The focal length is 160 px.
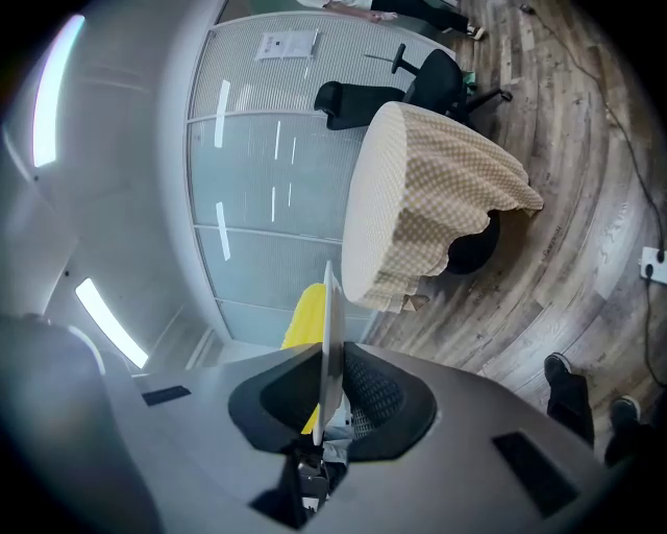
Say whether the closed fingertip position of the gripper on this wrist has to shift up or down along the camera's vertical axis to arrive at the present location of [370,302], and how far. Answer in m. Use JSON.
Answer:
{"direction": "down", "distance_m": 0.090}

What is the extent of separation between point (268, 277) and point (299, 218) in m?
0.82

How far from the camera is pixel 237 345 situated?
8.253 ft

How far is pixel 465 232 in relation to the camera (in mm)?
360

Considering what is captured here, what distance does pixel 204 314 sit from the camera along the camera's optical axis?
6.961 feet

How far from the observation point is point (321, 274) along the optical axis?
1.76m

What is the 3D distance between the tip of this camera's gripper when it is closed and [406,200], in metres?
0.36

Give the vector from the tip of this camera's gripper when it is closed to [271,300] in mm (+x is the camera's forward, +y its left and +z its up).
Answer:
(1861, 824, -412)

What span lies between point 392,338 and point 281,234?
161.3 centimetres

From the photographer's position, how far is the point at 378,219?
487mm

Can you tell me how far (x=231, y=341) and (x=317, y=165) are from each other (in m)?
3.24

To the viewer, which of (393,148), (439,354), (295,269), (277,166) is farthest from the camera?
(295,269)

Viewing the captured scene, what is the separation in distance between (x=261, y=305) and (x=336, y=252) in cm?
128.8

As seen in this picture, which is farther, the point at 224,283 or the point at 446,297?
the point at 224,283

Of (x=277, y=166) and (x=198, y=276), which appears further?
(x=198, y=276)

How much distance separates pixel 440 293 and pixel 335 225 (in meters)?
1.07

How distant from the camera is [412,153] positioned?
317 millimetres

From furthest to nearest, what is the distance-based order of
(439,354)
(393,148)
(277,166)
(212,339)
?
(212,339) → (277,166) → (439,354) → (393,148)

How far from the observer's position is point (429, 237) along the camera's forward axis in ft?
1.28

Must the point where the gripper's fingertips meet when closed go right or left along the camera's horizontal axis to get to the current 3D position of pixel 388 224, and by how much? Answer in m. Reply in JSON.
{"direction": "right", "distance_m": 0.153}

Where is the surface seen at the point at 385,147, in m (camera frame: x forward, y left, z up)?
(0.467, -0.178, 0.417)

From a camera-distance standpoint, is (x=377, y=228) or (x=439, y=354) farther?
(x=439, y=354)

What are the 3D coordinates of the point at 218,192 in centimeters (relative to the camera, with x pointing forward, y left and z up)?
(123.1, 111.5, 70.2)

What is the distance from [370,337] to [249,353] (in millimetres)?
2173

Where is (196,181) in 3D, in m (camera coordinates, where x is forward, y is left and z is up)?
(1.148, 1.364, 0.826)

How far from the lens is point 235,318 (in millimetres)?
2185

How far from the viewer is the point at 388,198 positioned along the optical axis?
1.377 feet
